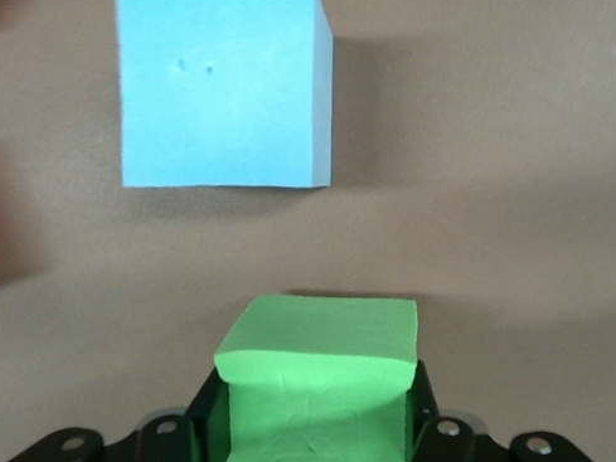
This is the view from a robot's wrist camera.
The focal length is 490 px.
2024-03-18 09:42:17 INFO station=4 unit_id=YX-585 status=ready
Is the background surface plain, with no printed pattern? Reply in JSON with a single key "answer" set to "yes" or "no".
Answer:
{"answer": "yes"}
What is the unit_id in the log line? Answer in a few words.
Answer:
YX-585
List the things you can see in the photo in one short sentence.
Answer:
There is a light blue block, a green block and a black gripper over a brownish surface.
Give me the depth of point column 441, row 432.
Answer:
4.5in.
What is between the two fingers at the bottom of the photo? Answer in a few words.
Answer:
A green block
